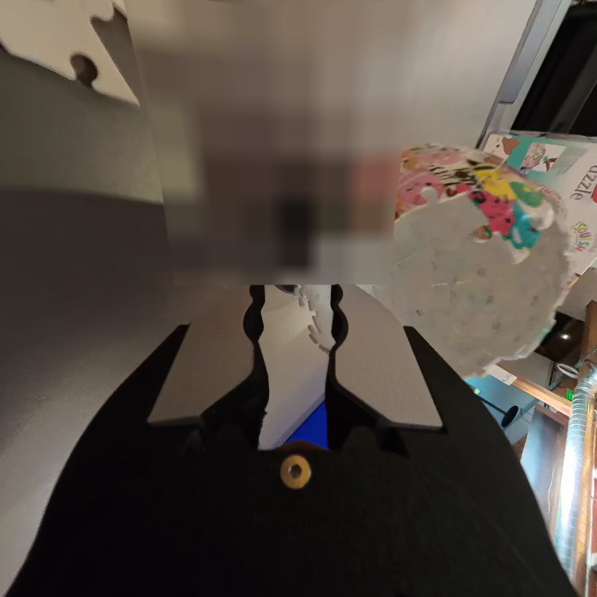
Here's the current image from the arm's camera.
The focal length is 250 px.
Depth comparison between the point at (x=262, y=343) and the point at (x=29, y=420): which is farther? the point at (x=262, y=343)
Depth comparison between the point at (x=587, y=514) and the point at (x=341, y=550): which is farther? the point at (x=587, y=514)
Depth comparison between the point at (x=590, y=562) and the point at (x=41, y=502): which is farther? the point at (x=590, y=562)
